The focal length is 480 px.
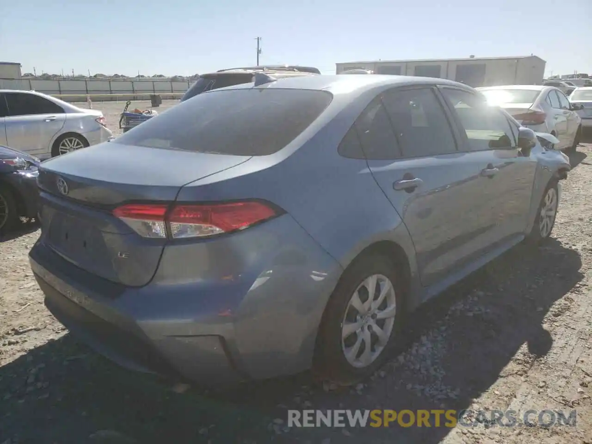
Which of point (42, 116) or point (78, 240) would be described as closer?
point (78, 240)

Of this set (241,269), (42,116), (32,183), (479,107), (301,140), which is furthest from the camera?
(42,116)

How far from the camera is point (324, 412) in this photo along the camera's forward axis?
246cm

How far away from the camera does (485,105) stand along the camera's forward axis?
3.91m

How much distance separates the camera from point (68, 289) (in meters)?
2.30

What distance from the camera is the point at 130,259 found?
2.04m

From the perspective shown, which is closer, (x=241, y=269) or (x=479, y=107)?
(x=241, y=269)

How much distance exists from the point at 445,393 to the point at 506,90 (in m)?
8.40

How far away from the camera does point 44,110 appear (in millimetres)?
8484

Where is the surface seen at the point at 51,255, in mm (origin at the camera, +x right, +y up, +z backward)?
(-1289, -179, -2535)

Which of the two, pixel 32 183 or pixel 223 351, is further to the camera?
pixel 32 183

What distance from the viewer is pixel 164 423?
2.34 m

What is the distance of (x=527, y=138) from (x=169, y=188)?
10.9 feet

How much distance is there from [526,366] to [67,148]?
27.1 feet

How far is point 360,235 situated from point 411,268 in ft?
2.07

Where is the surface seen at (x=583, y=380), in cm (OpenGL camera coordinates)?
(165, -91, -277)

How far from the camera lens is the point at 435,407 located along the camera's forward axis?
2510mm

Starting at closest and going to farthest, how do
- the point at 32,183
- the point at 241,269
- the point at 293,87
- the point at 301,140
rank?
the point at 241,269 < the point at 301,140 < the point at 293,87 < the point at 32,183

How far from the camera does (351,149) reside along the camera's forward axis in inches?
100

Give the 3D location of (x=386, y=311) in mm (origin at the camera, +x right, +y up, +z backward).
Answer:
(513, -511, -2734)

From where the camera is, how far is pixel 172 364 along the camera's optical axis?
2.03 meters

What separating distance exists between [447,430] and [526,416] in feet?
1.46

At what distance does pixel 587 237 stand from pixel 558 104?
20.1ft
